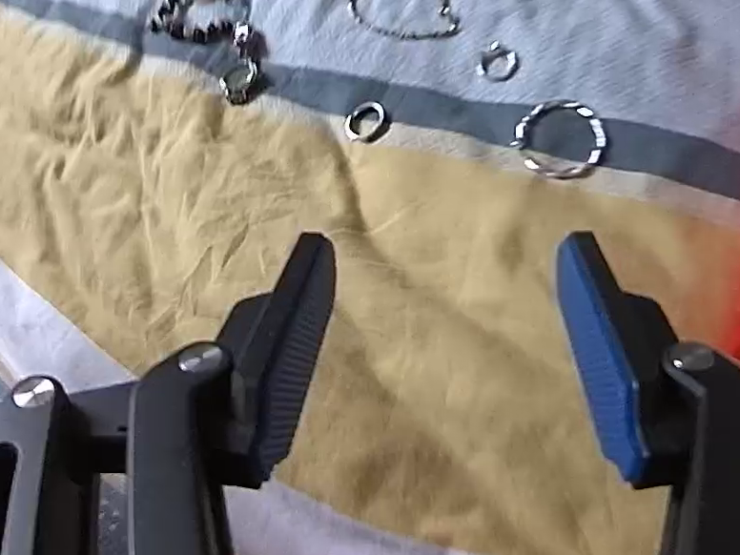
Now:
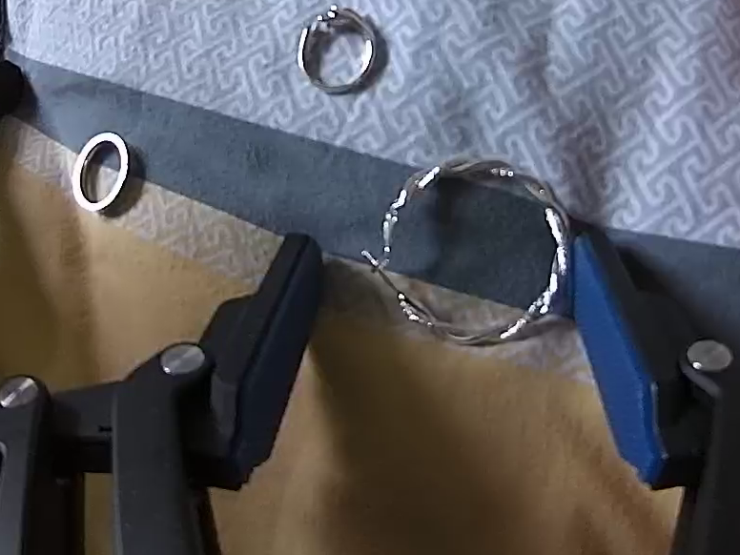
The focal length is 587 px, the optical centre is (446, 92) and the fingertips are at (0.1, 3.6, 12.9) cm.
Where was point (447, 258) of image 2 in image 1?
[546, 141]
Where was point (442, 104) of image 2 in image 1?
[546, 79]
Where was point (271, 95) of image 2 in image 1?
[465, 85]
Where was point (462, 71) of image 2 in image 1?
[555, 66]
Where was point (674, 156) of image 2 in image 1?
[652, 95]
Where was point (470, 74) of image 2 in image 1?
[559, 67]
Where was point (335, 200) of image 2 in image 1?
[495, 123]
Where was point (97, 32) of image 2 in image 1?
[355, 54]
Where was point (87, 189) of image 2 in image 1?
[354, 129]
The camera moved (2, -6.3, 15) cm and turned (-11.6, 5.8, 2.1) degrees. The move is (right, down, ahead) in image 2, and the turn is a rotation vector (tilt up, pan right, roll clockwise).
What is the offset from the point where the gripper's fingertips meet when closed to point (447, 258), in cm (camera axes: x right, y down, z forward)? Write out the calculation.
Match in image 1: (546, 141)
Lens distortion: small
Corrected for the turn = (546, 141) rotated by (11.6, -5.8, -2.1) degrees = (485, 19)
Parallax in y = 19 - 258 = -239 px
Pixels from centre = 19 - 92 = -73 px
Depth = (focal length * move down - pixels from centre * move ahead) / parallax = (587 * (-6.3) - (-73) * 15) / (-239) = (-3698.1 - (-1095)) / (-239) = -2603.1 / (-239) = 10.9 cm
Right of the camera = (x - centre x) * depth / focal length = (447 - 446) * 10.9 / 587 = 0.0 cm
Down from the camera = (y - centre y) * depth / focal length = (258 - 92) * 10.9 / 587 = 3.1 cm
Offset = (right, down, depth) - fingertips = (0.0, 3.1, 10.9) - (0.1, 3.6, 12.9) = (-0.1, -0.5, -2.0) cm
If I closed now, would that point be between the fingertips? yes
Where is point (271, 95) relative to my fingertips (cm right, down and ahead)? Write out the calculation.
Match in image 1: (465, 85)
Lens distortion: small
Corrected for the turn = (465, 85) rotated by (11.6, -5.8, -2.1) degrees = (403, -36)
Parallax in x = 403 - 271 = 132 px
Pixels from centre = 403 - 446 = -43 px
Depth = (focal length * move right - pixels from centre * move ahead) / parallax = (587 * 2 - (-43) * 15) / 132 = (1174 - (-645)) / 132 = 1819 / 132 = 13.8 cm
Right of the camera ~ -4.3 cm
Down from the camera ~ 0.1 cm
Offset = (right, down, depth) - fingertips = (-4.3, 0.1, 13.8) - (0.1, 3.6, 12.9) = (-4.4, -3.5, 0.9) cm
If I closed now, would that point be between the fingertips? no
